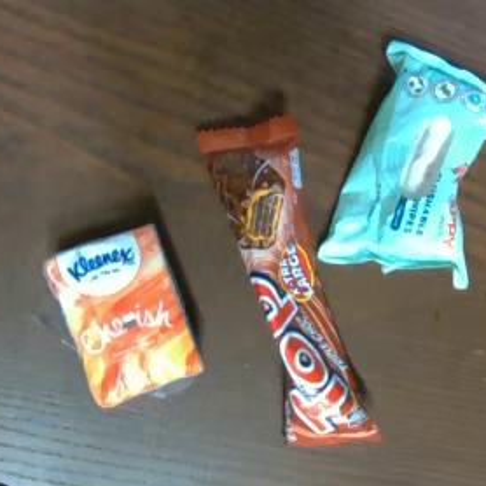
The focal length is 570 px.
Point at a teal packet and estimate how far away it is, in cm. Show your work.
Pixel: (444, 112)
Opposite edges: (397, 269), (464, 70)
Span in the image = √((464 − 397)² + (269 − 70)²) = 210 px
Physical span ≈ 10.9 cm
Depth = focal length × physical span / span in the image = 570 × 10.9 / 210 = 29.6 cm
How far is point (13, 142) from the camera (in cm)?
26.9
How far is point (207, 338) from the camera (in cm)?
30.1
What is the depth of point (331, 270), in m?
0.32
